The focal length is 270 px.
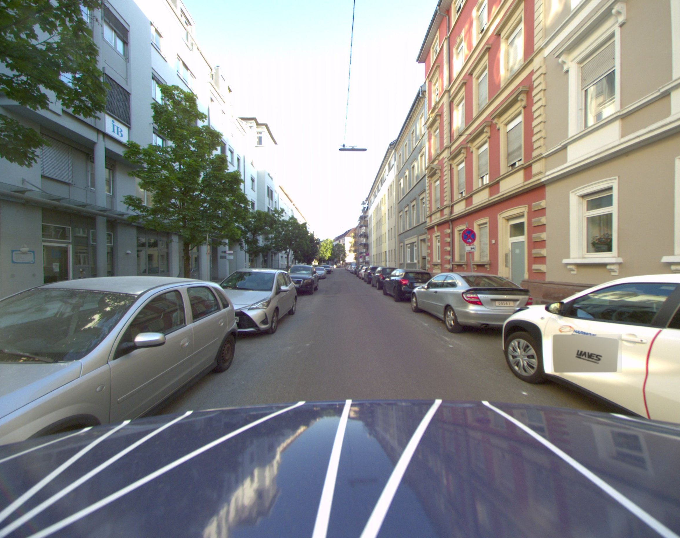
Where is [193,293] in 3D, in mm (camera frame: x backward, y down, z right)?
(-3783, 339, -2027)

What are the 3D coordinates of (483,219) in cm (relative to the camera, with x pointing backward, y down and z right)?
(-1228, -234, 683)

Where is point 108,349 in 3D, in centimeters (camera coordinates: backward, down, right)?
(-227, 66, -190)

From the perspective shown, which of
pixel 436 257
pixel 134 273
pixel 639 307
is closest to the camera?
pixel 639 307

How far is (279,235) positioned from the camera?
28.4 meters

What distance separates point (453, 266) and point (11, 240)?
1825 cm

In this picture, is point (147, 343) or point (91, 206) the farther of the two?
point (91, 206)

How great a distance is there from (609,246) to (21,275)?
1722 cm

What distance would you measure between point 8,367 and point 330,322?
636 cm

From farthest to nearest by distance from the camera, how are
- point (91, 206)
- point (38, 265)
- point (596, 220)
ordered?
point (91, 206) → point (38, 265) → point (596, 220)

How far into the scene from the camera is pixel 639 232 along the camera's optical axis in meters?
5.73

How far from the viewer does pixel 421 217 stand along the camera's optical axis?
71.1ft

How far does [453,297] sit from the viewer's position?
6.08m

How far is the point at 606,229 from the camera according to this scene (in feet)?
23.7

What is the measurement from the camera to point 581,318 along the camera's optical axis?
8.79 feet

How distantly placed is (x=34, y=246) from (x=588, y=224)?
55.9ft

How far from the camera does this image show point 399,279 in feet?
37.5

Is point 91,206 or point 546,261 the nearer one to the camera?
point 546,261

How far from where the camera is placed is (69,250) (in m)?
12.2

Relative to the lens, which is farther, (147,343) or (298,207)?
(298,207)

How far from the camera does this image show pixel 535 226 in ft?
28.8

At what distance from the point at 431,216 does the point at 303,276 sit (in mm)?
10162

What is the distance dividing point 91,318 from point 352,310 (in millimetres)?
7997
